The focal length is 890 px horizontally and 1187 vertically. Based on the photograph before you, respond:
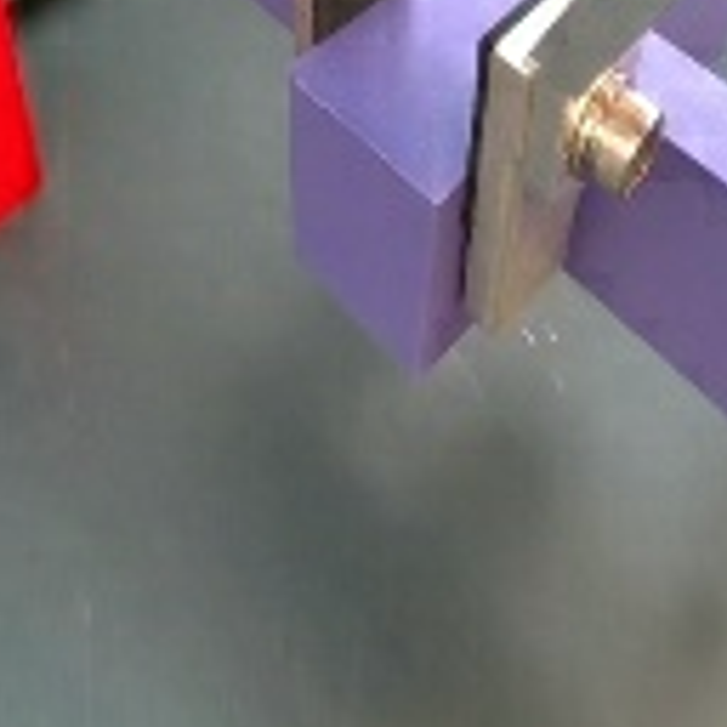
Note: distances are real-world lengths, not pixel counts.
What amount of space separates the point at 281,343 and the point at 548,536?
7.4 cm

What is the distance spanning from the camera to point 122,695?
17.8 centimetres

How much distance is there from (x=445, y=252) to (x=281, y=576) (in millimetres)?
76

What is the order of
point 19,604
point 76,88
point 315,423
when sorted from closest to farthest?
point 19,604 < point 315,423 < point 76,88

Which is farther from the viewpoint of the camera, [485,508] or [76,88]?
[76,88]

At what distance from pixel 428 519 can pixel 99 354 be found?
0.280ft

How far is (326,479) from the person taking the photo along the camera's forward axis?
0.206 metres

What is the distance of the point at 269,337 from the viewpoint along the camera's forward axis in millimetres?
223

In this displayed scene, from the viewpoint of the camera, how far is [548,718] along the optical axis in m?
0.183

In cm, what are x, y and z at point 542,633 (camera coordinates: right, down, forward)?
(3.9, 4.4, 19.2)

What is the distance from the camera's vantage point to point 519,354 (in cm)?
22.7

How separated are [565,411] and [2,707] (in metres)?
0.136

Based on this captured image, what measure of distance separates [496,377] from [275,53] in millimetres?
109

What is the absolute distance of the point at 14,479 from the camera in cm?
19.9

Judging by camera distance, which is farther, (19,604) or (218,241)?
(218,241)

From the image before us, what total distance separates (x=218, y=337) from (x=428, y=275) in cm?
9.2

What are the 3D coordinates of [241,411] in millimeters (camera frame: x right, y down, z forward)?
(-29, 9, 213)

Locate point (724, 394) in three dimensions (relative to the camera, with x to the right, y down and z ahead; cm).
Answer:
(6.4, 0.4, 15.6)

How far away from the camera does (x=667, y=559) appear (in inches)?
7.96

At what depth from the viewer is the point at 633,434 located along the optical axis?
0.714 feet

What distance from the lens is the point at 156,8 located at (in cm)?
28.1

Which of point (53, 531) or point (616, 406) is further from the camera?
point (616, 406)

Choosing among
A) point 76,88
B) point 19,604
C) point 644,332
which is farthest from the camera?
point 76,88
